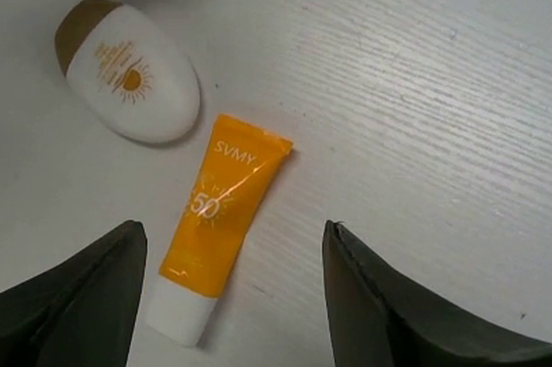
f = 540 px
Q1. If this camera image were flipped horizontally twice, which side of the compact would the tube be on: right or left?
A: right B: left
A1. A

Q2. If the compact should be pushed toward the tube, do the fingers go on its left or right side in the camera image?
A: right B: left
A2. B

